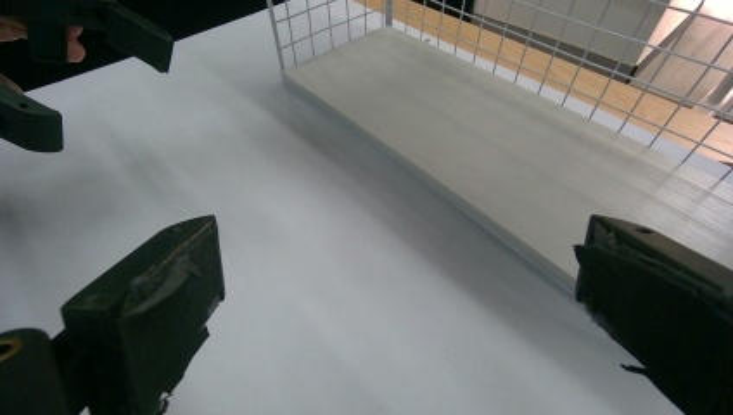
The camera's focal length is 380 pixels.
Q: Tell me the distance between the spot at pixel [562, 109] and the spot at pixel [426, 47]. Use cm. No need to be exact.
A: 16 cm
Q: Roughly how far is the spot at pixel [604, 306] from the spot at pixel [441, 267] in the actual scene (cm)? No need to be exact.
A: 17 cm
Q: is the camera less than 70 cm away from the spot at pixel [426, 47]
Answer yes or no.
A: Yes
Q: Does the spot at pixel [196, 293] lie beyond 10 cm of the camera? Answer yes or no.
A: No
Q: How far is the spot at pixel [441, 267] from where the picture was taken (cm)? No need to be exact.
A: 25 cm
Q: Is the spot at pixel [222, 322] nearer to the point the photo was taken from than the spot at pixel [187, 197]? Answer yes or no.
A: Yes
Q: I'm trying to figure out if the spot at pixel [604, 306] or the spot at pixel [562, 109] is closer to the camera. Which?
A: The spot at pixel [604, 306]
